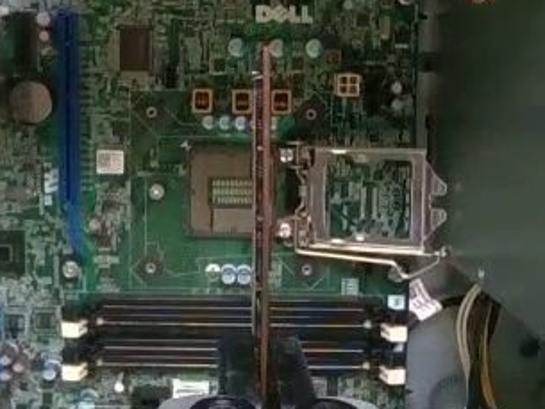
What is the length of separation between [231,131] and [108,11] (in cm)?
8.1

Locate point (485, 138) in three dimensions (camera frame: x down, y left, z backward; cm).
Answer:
(-2.6, -8.1, -27.7)

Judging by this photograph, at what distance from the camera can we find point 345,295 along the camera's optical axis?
1.155ft

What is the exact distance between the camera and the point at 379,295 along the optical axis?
0.353 meters

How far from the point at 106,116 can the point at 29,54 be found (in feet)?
0.150

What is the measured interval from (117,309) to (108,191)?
0.057 m

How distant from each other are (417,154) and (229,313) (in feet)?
0.378

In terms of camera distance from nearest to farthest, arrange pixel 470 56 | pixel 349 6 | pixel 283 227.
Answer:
1. pixel 470 56
2. pixel 349 6
3. pixel 283 227

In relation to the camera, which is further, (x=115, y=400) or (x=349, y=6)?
(x=115, y=400)

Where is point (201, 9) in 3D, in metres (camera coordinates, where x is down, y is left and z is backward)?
(-0.091, 0.033, -0.322)

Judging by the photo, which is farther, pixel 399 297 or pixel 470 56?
pixel 399 297

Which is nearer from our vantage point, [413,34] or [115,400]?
[413,34]

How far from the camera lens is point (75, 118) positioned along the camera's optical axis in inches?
12.69

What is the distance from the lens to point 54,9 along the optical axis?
316mm

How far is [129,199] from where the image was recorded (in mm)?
335

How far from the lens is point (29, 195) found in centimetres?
33.0

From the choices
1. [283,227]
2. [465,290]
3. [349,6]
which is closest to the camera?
[349,6]

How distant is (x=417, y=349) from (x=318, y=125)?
12.5 centimetres

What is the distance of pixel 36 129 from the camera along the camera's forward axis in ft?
1.072

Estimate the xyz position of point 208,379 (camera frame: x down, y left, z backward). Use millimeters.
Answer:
(85, 32, -353)

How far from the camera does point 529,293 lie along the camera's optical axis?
241 millimetres

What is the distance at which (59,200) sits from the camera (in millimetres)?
327

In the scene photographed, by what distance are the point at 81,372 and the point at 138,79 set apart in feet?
0.462
